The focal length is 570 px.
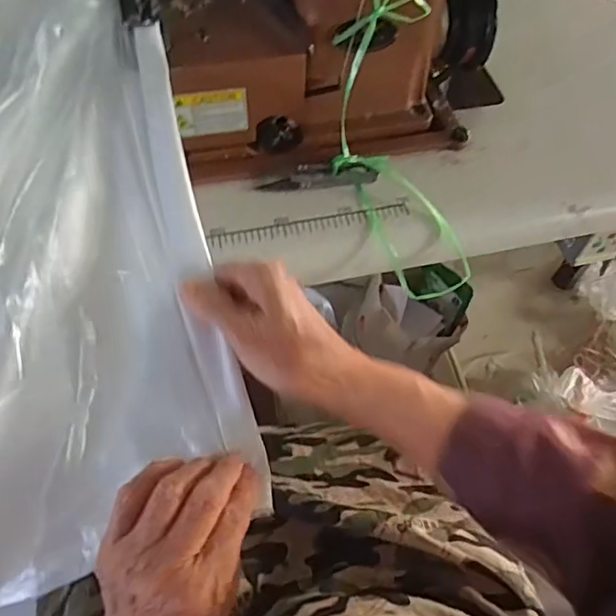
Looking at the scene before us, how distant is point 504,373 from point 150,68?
91.8 cm

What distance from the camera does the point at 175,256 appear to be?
0.371 metres

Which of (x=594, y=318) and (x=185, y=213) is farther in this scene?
(x=594, y=318)

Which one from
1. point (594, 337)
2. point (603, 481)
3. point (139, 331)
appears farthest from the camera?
point (594, 337)

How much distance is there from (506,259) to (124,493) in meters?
1.248

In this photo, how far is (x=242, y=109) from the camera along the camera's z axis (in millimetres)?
441

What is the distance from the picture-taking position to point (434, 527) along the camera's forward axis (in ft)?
1.639

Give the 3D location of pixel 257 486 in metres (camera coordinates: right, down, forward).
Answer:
(-0.029, 0.105, 0.341)

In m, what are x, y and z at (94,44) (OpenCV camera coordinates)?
(-0.154, -0.191, 0.410)

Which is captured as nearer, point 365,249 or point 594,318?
point 365,249

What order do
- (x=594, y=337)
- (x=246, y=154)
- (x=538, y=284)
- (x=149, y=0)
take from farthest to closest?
(x=538, y=284) > (x=594, y=337) > (x=246, y=154) > (x=149, y=0)

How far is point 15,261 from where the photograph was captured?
0.360 m

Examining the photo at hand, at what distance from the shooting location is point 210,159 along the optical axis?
47.4 cm

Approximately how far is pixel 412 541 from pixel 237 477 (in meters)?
0.221

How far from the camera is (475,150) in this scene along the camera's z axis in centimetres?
50.0

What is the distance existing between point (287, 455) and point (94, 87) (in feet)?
1.355

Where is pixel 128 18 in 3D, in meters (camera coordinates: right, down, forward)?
(-0.133, -0.214, 0.417)

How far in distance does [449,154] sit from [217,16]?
0.224 metres

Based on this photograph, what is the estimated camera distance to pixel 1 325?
0.351m

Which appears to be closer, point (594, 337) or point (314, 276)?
point (314, 276)

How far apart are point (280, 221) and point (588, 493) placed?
0.927 feet

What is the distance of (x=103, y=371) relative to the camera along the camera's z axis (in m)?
0.358

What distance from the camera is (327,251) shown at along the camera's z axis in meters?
0.448
